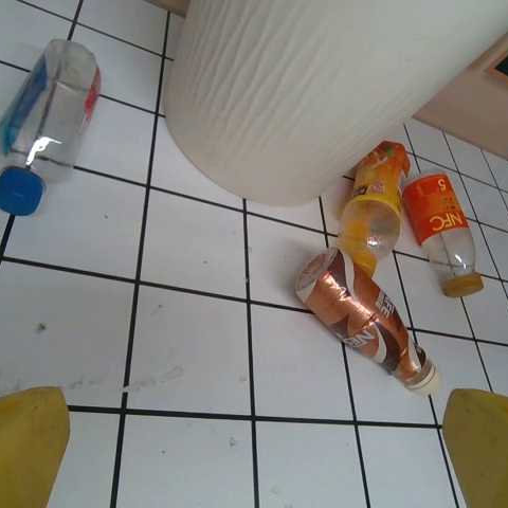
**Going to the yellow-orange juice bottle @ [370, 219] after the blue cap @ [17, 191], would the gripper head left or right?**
right

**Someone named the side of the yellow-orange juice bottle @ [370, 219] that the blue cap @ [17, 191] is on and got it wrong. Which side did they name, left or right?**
right

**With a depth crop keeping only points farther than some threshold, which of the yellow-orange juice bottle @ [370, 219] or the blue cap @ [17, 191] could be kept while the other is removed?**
the yellow-orange juice bottle

